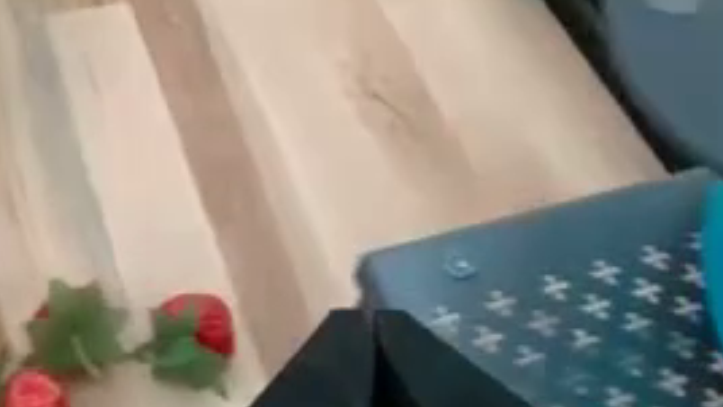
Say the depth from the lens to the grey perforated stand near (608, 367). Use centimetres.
22.1 centimetres
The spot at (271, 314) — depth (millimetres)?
365 millimetres
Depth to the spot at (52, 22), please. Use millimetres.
436 millimetres
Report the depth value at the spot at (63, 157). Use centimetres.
39.1 centimetres
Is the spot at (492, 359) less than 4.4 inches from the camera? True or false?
false
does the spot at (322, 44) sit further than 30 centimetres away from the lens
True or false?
true
